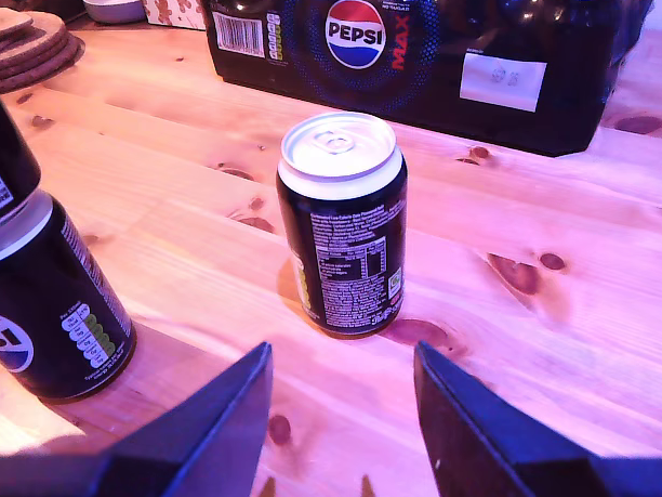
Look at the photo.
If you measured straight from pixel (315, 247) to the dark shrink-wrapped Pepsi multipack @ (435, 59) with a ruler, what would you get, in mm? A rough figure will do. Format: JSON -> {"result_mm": 238}
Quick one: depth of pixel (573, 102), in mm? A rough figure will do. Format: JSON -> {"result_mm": 365}
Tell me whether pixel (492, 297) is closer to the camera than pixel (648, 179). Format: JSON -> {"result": true}
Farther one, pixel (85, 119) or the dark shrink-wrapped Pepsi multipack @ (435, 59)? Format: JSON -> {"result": "pixel (85, 119)"}
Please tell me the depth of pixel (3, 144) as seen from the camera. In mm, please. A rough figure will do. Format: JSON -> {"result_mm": 197}
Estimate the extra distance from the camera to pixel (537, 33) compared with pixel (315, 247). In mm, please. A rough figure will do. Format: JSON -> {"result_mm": 109}
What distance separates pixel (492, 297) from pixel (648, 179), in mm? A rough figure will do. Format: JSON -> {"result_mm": 174}
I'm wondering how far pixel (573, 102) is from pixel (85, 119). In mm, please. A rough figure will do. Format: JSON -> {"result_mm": 458}
